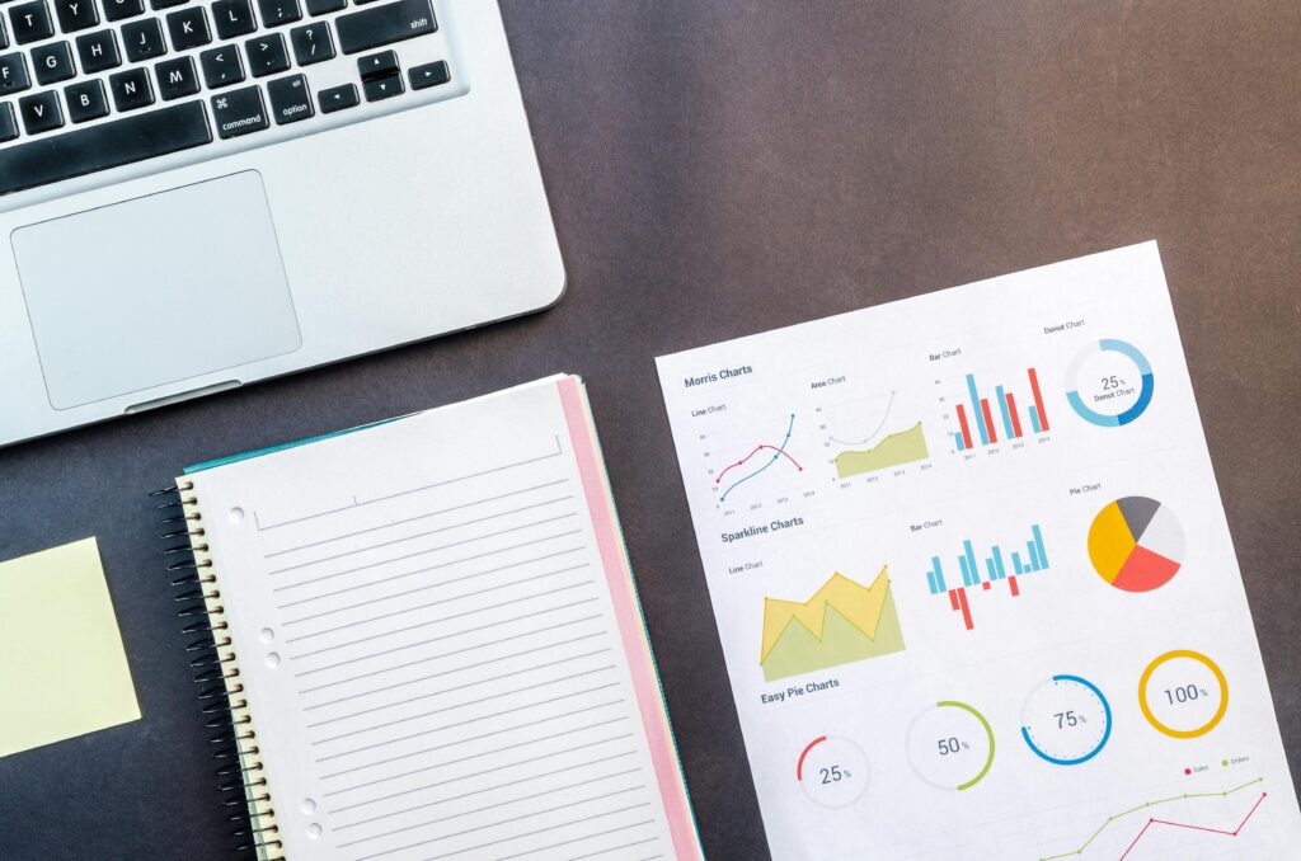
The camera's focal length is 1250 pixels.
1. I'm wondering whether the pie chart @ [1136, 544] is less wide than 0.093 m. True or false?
True.
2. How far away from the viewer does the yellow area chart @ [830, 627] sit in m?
The yellow area chart @ [830, 627] appears at a camera distance of 0.512 m.
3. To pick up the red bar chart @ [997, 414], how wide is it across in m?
The red bar chart @ [997, 414] measures 0.039 m across.
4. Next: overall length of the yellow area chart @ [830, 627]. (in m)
A ruler laid along the yellow area chart @ [830, 627] would read about 0.057 m.
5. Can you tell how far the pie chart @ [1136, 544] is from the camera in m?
Seen from the camera, the pie chart @ [1136, 544] lies at a depth of 0.510 m.
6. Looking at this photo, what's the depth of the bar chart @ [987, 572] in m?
The bar chart @ [987, 572] lies at roughly 0.511 m from the camera.
